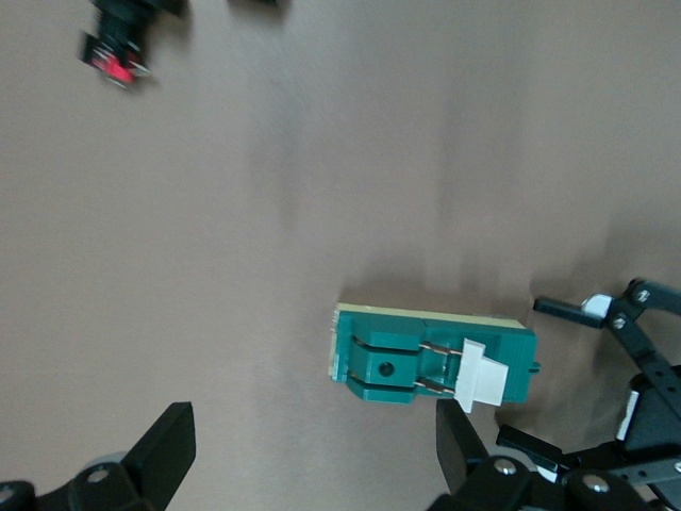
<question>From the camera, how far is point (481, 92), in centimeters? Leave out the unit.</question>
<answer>24.5</answer>
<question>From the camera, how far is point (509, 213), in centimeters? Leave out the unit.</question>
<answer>25.7</answer>
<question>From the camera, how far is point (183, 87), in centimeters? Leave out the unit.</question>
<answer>24.3</answer>
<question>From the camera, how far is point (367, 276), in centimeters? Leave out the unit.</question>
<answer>26.2</answer>
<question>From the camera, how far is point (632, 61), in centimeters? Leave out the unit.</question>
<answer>24.3</answer>
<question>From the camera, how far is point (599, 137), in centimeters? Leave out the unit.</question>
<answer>25.0</answer>
